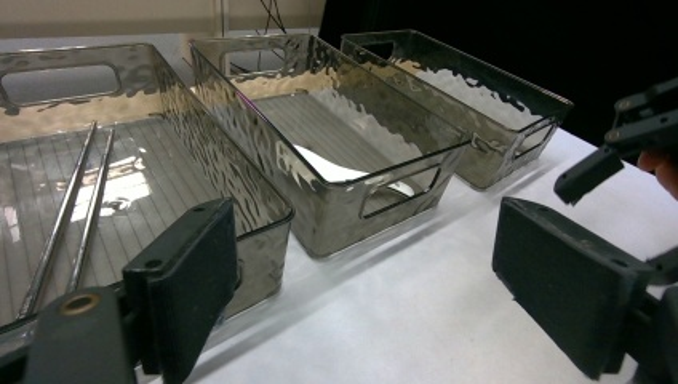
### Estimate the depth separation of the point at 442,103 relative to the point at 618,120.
Depth-wise, the point at 442,103 exceeds the point at 618,120 by 14.8 centimeters.

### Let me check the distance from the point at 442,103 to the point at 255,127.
Measured in 3D, the distance from the point at 442,103 to the point at 255,127 is 20.3 centimeters.

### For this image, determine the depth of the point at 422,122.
The distance between the lens and the point at 422,122 is 33.1 centimeters.

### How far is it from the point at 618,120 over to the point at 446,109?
The Euclidean distance from the point at 618,120 to the point at 446,109 measures 16.6 centimeters.

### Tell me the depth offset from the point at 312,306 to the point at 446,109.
The offset in depth of the point at 446,109 relative to the point at 312,306 is 13.1 centimeters.

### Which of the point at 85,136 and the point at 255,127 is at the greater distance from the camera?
Of the two, the point at 85,136 and the point at 255,127, the farther is the point at 85,136.

